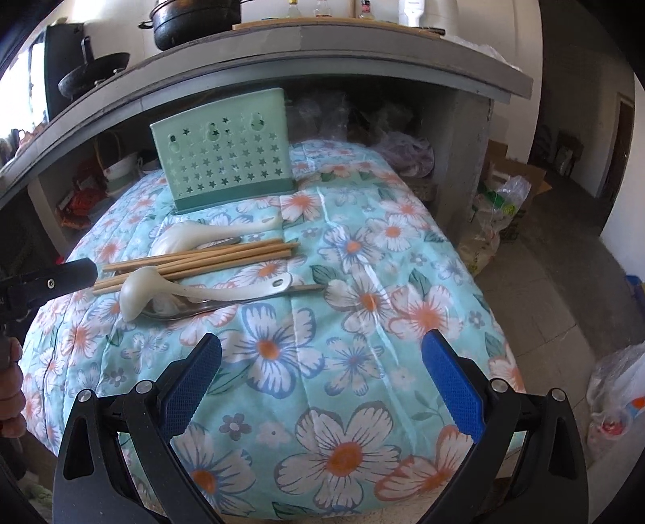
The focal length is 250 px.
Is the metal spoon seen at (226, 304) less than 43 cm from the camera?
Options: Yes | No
Yes
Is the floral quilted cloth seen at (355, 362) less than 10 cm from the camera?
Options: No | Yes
No
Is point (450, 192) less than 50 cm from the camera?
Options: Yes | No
No
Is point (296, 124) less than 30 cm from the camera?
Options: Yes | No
No
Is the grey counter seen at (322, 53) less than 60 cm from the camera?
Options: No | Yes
Yes
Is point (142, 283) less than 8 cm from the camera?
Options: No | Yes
No
